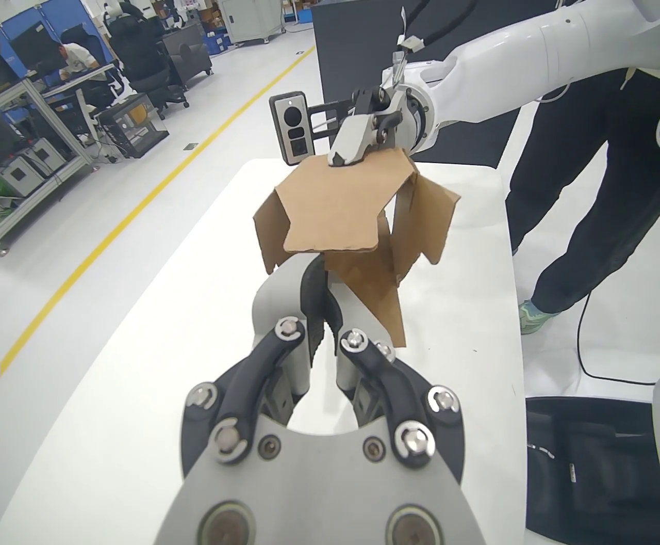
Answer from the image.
1. Straight-line distance, pixel (131, 135) to the carton located at (335, 207)? No need to be exact.
around 306 cm
2. Measure pixel (450, 383) to pixel (245, 39), straight line. No need to be exact.
around 650 cm
3. Checking: how far is the carton located at (335, 207) from my camera right now? No need to be exact.
around 13 cm
4. Of pixel (144, 68) and pixel (131, 135), which lies nearer to the camera?
pixel (131, 135)
5. Which of the two, pixel (245, 39) or pixel (450, 383), is further from the camera?
pixel (245, 39)
6. Tell me: pixel (156, 182) or pixel (327, 455), which is nearer the camera?
pixel (327, 455)
7. How much distance separates the camera from pixel (494, 297)? No need to be exact.
around 34 cm
8. Find the real distance, not the image one, between pixel (156, 182) and pixel (144, 68). No need to be exact.
around 207 cm
